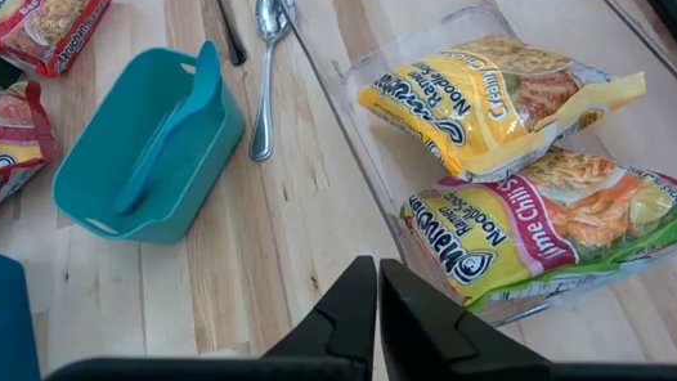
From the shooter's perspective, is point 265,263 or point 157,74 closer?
point 265,263

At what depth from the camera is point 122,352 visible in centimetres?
32.8

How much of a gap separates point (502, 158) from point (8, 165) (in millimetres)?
418

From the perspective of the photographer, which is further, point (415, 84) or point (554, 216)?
point (415, 84)

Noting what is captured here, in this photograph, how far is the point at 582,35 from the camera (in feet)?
1.055

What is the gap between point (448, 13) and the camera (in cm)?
36.0

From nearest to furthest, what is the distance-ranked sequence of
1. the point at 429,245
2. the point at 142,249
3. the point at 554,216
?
1. the point at 554,216
2. the point at 429,245
3. the point at 142,249

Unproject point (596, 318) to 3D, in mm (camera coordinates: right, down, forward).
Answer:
(159, 79, 253)

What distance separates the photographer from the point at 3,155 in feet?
1.246

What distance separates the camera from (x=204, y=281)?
1.089 ft

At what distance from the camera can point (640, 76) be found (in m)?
0.213

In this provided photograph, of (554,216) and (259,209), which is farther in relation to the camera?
(259,209)

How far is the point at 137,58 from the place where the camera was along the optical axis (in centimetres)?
35.0

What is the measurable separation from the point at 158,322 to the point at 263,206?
4.89 inches

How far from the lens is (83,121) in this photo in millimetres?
431

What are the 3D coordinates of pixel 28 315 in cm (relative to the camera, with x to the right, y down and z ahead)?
(-27.3, 11.1, 36.1)

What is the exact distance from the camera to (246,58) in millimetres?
402

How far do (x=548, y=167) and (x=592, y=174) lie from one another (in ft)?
0.074

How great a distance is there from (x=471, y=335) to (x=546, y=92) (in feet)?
0.653

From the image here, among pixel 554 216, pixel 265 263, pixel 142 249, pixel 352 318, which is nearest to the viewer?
pixel 352 318

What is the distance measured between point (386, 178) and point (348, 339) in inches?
10.36

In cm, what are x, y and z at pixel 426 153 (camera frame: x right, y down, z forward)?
(6.7, -2.8, 32.0)

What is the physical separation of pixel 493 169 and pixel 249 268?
0.651ft
